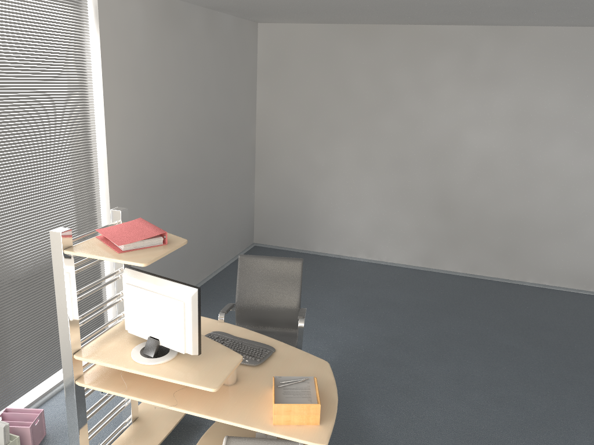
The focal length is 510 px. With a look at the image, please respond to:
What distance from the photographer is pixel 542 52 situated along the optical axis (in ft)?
18.6

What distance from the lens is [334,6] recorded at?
478cm

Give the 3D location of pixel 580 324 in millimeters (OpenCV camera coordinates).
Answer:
(2932, 1059, 5322)

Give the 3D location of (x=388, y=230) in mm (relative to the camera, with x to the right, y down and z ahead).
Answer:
(1194, 102, 6722)

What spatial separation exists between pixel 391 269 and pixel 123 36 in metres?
4.22

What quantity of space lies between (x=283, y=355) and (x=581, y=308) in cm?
417

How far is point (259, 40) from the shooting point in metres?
6.64

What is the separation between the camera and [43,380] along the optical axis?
3820 mm

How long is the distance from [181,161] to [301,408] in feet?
11.0

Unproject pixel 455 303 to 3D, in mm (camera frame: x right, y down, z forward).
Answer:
(1761, 898, 5710)

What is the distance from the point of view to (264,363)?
3.00 meters

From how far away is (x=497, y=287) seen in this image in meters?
6.22

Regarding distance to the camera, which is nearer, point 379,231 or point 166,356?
point 166,356

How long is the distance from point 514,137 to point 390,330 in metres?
2.78

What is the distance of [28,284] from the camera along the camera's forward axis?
3570 mm

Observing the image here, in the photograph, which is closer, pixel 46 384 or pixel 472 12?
pixel 46 384

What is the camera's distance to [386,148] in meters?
6.47

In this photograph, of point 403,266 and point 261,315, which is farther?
point 403,266

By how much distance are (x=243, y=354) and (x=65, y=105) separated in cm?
221

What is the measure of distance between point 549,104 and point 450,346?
9.94ft

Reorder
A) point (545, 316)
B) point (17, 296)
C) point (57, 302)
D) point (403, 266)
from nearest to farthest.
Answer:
point (57, 302)
point (17, 296)
point (545, 316)
point (403, 266)

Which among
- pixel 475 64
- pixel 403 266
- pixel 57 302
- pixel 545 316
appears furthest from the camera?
pixel 403 266

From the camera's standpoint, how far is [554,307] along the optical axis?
225 inches
